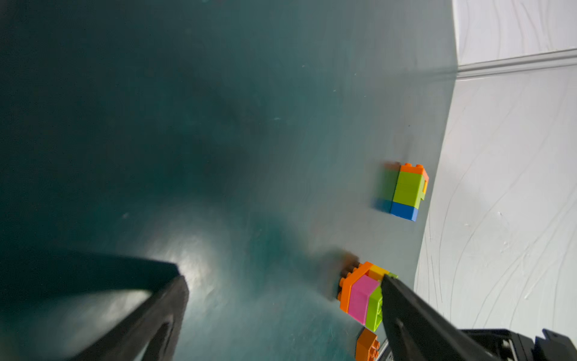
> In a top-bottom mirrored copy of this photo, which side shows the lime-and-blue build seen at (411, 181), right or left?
Right
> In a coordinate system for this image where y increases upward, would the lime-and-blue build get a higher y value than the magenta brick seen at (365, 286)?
Yes
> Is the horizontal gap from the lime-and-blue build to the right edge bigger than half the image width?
No
